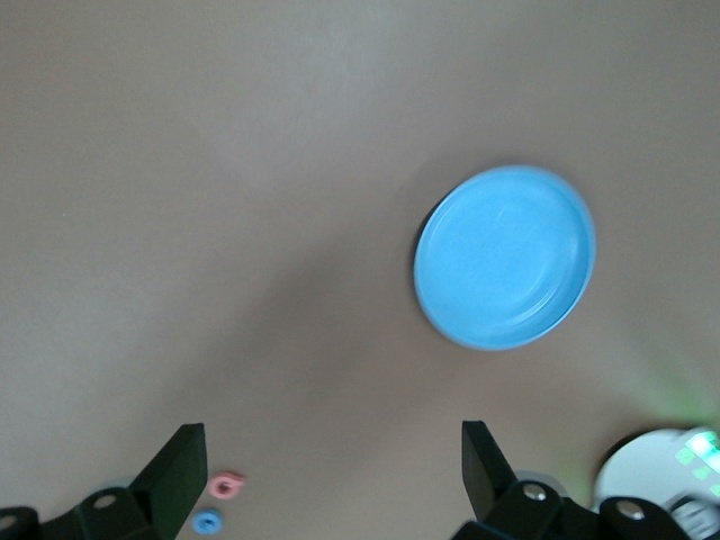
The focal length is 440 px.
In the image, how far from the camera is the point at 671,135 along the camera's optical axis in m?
0.472

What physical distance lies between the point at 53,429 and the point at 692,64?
31.44 inches

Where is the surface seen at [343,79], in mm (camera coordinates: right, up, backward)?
(-18, 187, -420)

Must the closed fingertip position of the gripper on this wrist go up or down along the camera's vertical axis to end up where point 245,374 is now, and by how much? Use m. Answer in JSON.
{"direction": "down", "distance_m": 0.056}

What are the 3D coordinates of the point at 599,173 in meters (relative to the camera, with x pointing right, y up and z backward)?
(0.260, 0.108, -0.475)

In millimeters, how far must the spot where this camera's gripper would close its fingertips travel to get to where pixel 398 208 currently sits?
326

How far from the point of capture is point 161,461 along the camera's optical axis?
0.123 metres

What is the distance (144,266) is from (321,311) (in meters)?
0.189

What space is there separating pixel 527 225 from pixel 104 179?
43.8 centimetres

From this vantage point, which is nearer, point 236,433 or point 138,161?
point 138,161

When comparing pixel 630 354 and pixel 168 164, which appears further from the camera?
pixel 630 354

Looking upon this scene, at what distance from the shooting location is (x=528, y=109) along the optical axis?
448mm

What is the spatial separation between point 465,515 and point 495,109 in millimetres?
511

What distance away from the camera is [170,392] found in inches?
19.16

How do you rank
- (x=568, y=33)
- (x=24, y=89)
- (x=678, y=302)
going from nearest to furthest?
(x=24, y=89)
(x=568, y=33)
(x=678, y=302)

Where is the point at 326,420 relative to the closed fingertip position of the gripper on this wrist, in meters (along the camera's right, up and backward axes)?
(-0.032, -0.117, -0.354)

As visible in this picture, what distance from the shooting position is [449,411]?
20.98 inches

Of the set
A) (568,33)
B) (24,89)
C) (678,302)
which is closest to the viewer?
(24,89)

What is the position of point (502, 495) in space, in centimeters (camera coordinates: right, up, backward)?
(3.6, -5.7, -11.0)

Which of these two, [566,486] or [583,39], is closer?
[583,39]

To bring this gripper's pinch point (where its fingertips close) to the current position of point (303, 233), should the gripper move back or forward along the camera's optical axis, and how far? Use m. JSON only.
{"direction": "forward", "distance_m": 0.292}

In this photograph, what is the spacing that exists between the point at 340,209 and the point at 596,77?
0.981ft

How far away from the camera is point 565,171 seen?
0.470 m

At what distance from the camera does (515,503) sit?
0.330ft

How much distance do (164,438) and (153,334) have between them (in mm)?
130

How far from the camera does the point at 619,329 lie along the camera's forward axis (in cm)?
52.9

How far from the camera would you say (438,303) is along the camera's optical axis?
0.481 m
